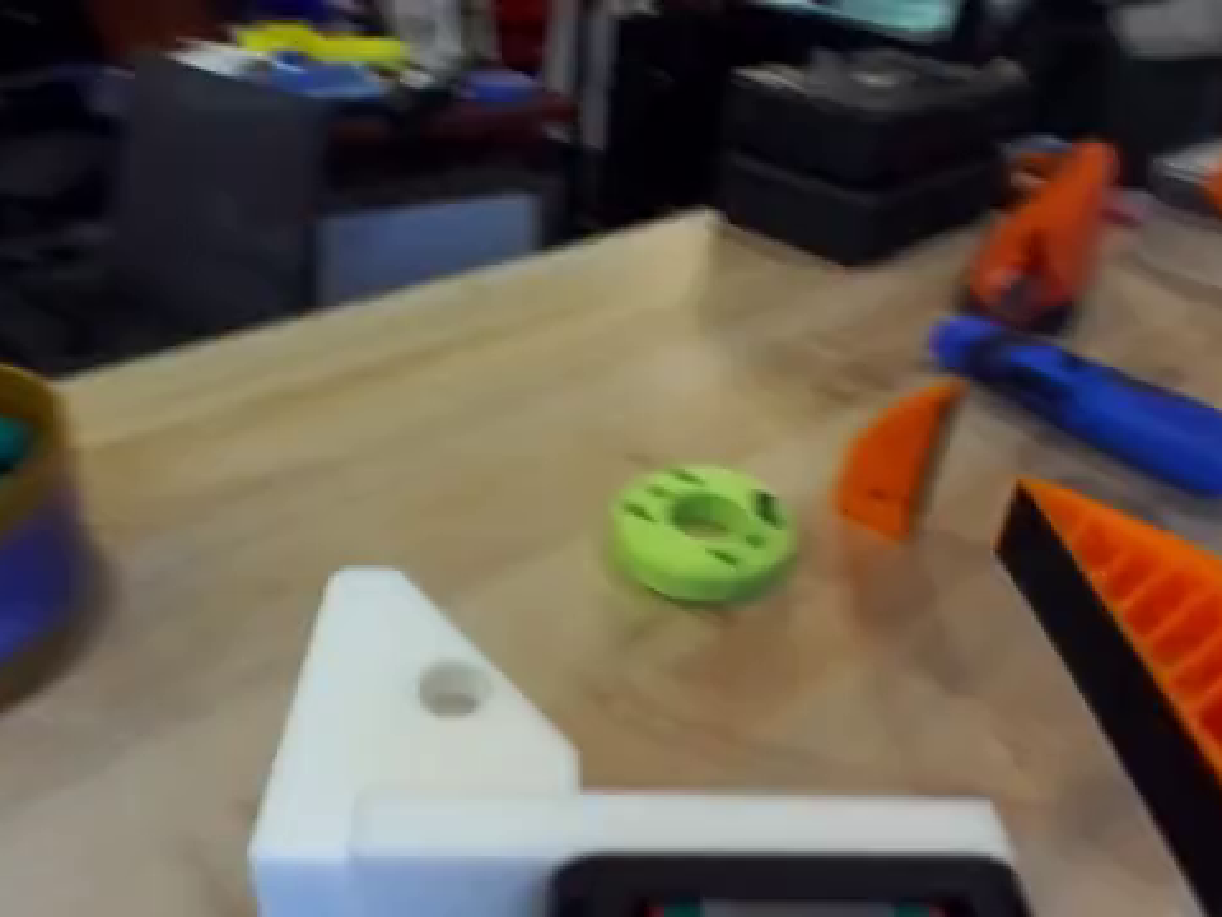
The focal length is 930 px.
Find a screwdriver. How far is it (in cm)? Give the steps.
Location: (1169, 434)
Edge pixels: (1098, 450), (1129, 378)
Size in the image = sqrt((1129 - 1098)**2 + (450 - 378)**2) = 78 px
Actual size ~ 4.4 cm
Distance from the camera = focal length * actual size / size in the image = 930 * 4.4 / 78 = 52.5 cm
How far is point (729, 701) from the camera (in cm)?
38.0
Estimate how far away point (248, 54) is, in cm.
169.8
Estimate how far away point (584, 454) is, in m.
0.526
